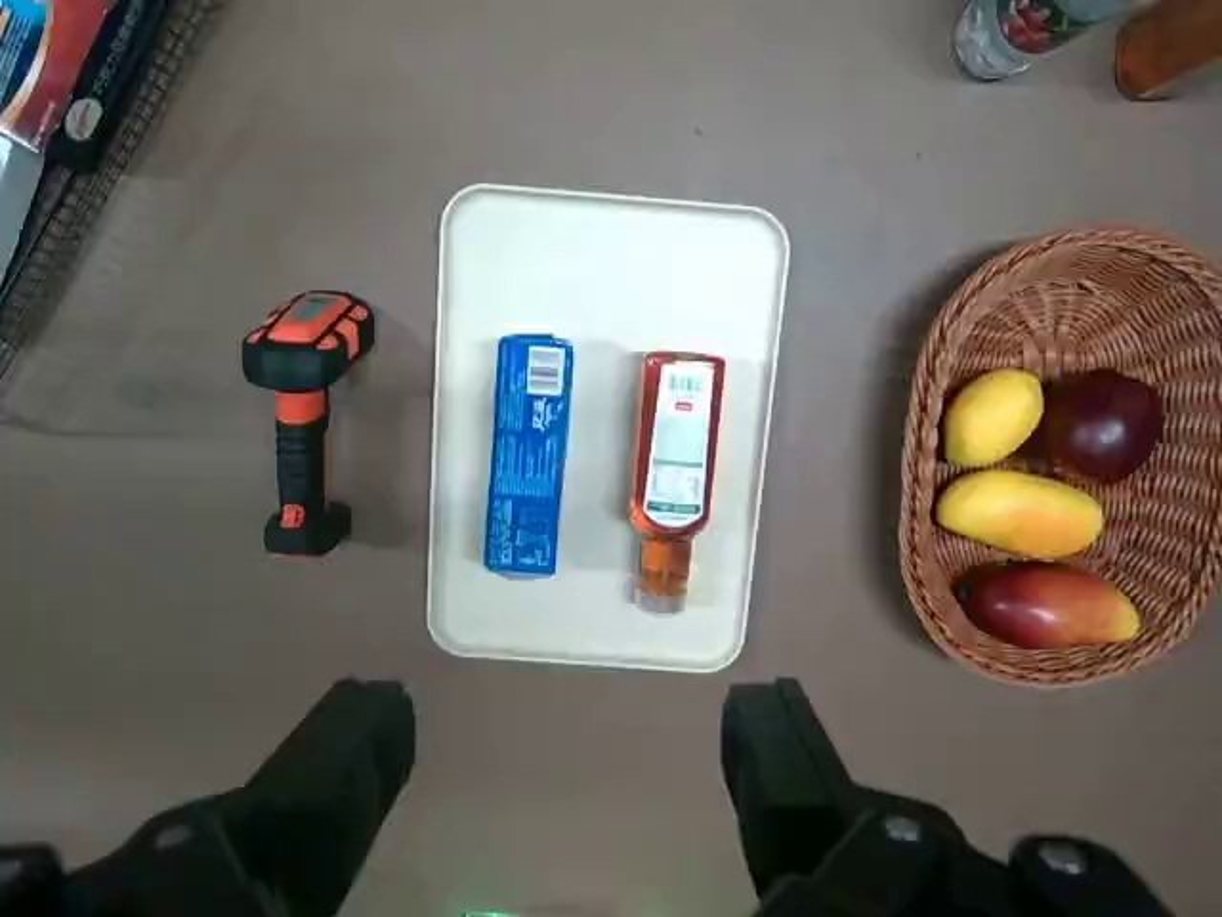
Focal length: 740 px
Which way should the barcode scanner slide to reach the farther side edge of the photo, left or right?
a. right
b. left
a.
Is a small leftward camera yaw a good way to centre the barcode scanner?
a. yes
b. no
a.
